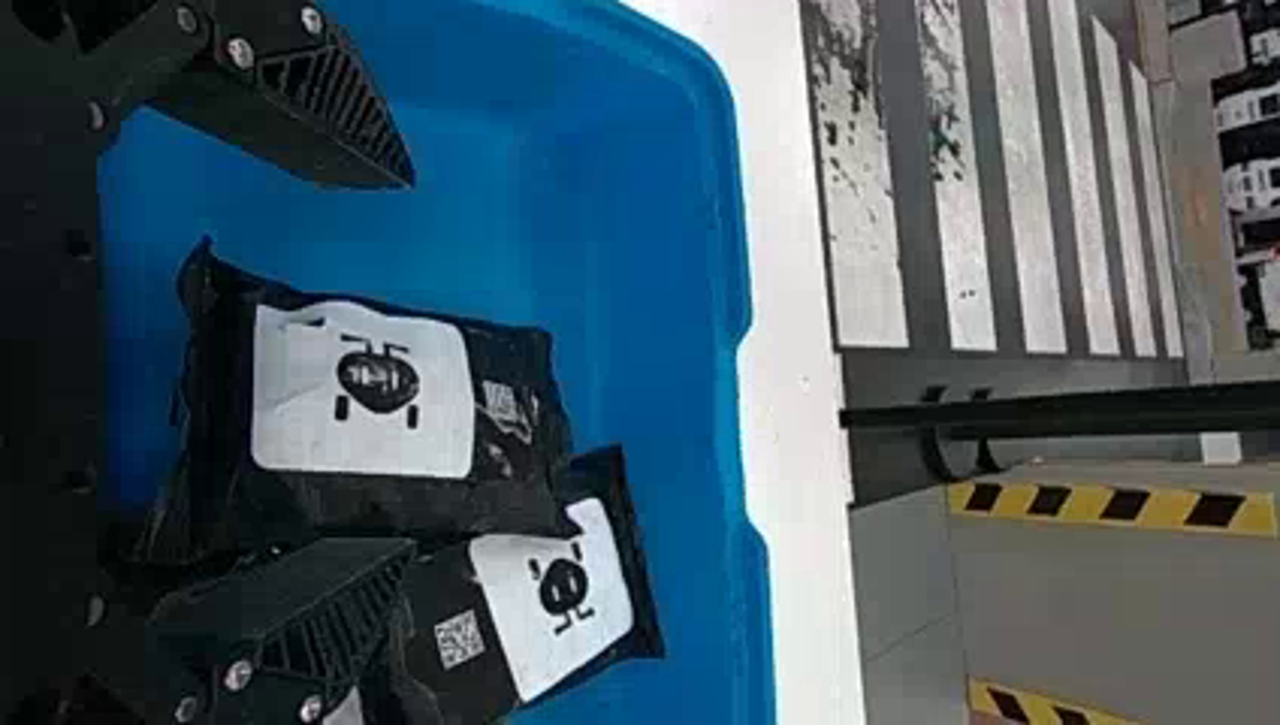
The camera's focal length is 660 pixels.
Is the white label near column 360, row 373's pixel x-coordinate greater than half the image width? no
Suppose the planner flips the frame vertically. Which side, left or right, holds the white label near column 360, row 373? left
